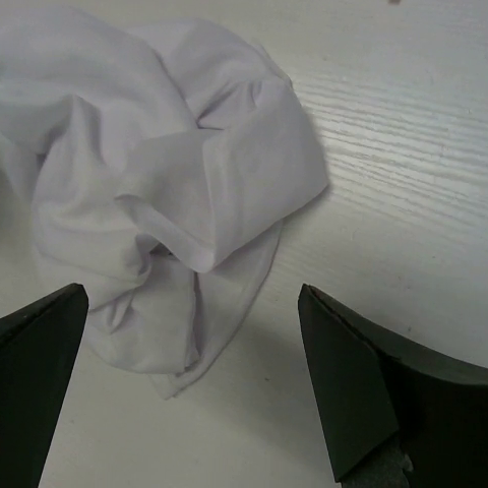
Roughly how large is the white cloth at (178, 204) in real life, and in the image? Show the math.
True size ≈ 20.5 cm
Edge pixels: (110, 27), (229, 338)
Size in pixels = √((229 - 110)² + (338 - 27)²) = 333 px
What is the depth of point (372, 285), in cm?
22.6
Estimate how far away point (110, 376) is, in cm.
30.6
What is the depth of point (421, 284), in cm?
21.6
